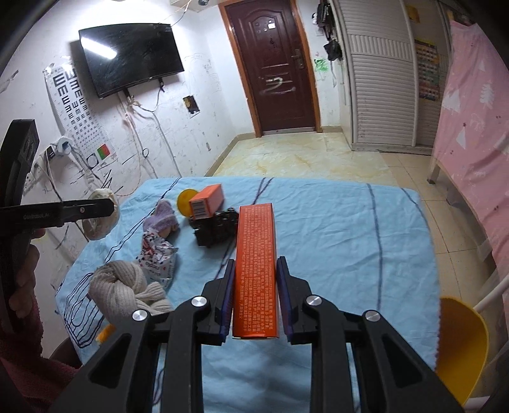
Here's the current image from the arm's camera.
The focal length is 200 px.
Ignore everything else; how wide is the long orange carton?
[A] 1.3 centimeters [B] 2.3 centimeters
B
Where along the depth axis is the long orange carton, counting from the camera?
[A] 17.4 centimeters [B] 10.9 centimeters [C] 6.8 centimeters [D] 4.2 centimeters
B
